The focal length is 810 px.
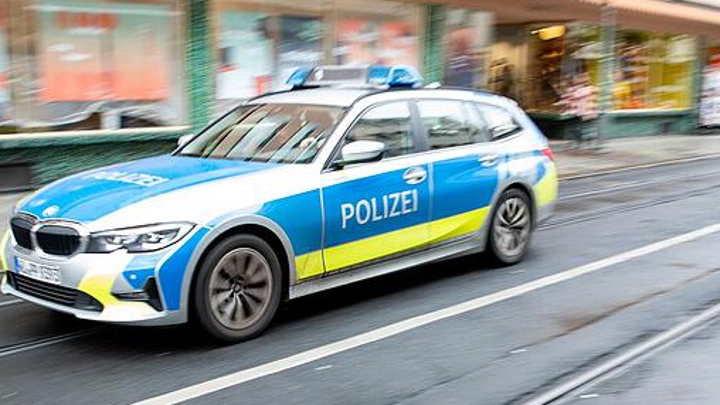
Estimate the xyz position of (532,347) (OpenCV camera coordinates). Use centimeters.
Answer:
(109, 93, 524)

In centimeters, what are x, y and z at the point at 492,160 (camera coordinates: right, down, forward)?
(115, -37, 713)

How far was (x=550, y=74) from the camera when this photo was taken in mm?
22753

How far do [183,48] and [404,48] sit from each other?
577 cm

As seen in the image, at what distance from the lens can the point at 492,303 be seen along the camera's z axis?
20.5 feet

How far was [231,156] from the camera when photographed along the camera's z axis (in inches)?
234

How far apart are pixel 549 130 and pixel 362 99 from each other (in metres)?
17.9

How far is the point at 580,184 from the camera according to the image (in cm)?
1425

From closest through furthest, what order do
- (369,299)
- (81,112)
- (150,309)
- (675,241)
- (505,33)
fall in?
(150,309)
(369,299)
(675,241)
(81,112)
(505,33)

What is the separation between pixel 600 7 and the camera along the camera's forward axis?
66.9 ft

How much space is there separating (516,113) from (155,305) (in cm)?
441

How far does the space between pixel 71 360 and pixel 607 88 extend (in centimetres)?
2128

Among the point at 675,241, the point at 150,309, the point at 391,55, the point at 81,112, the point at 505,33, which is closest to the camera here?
the point at 150,309

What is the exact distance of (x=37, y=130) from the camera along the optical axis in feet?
37.6

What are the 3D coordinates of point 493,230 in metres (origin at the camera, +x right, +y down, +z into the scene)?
(1.18, 0.24, 7.26)

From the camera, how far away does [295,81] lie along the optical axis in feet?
23.7

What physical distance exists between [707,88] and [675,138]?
3231 mm

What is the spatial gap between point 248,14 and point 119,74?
2718 mm

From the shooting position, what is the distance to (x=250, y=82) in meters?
14.2

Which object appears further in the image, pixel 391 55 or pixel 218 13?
pixel 391 55

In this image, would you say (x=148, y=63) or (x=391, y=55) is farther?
(x=391, y=55)

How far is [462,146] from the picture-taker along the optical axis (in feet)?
22.6
